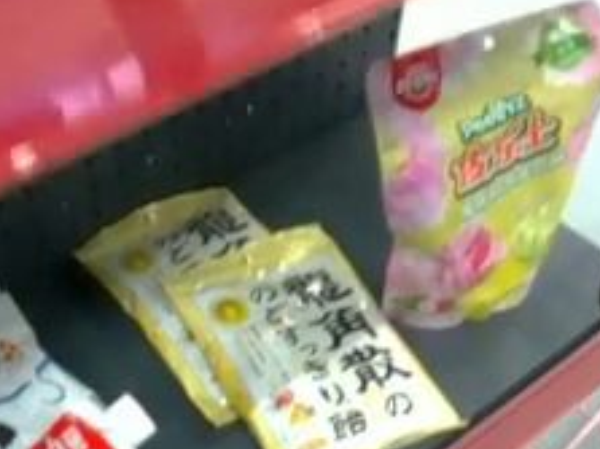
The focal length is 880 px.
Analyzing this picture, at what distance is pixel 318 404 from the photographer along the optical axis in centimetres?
56.0

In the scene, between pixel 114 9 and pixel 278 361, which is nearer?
pixel 114 9

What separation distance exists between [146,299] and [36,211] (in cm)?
10.2

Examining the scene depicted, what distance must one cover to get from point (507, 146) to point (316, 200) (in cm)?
18.5

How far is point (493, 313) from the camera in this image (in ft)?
2.16

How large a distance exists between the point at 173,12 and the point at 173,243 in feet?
1.58

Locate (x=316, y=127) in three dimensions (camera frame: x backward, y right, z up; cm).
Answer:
(-78.1, 1.0, 8.1)

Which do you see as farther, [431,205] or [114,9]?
[431,205]

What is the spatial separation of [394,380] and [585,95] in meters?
0.22

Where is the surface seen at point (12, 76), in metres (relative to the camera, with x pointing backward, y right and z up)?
(-0.167, -0.055, 0.028)

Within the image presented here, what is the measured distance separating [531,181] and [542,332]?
0.12 meters

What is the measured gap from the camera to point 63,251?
65.7 cm

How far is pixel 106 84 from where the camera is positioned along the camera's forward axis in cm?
17.9

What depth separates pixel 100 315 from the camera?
2.048ft

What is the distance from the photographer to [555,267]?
697mm

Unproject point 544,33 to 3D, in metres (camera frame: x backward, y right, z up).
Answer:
(-0.580, 0.148, 0.115)

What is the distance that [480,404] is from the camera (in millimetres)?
605

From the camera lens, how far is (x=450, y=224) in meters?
0.59

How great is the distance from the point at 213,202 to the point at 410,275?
0.571ft

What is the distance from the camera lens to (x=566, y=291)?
0.68m
